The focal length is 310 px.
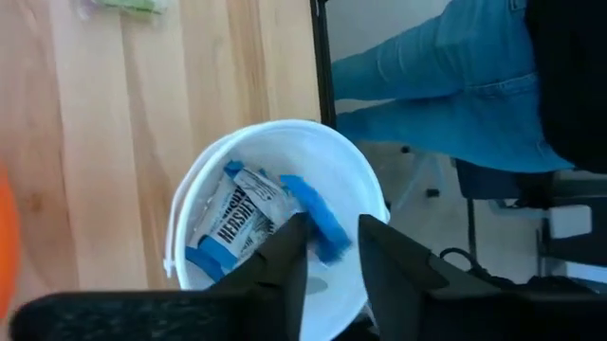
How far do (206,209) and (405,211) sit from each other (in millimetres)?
1520

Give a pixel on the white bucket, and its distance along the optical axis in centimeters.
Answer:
(351, 166), 22.5 centimeters

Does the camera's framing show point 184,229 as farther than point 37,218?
No

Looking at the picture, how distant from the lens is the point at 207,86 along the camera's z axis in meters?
0.277

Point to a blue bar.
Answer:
[322,219]

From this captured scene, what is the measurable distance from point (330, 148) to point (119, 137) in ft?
0.544

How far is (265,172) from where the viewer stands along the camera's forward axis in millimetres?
272

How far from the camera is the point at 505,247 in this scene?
2207 millimetres

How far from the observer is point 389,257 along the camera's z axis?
76 mm

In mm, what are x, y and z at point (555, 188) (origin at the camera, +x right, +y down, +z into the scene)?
(991, 58, 1209)

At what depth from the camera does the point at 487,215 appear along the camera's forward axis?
209.3 centimetres

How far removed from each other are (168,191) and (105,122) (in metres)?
0.071

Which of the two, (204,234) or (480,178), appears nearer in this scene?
(204,234)

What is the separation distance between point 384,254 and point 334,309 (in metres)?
0.163

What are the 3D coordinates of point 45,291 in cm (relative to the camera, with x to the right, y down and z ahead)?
(-18.4, 8.3, 21.4)

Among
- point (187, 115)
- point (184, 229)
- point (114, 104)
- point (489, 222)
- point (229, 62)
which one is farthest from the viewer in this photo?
point (489, 222)

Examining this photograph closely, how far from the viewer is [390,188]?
151.8 cm

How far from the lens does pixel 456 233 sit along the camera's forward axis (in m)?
1.894

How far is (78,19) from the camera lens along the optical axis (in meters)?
0.228
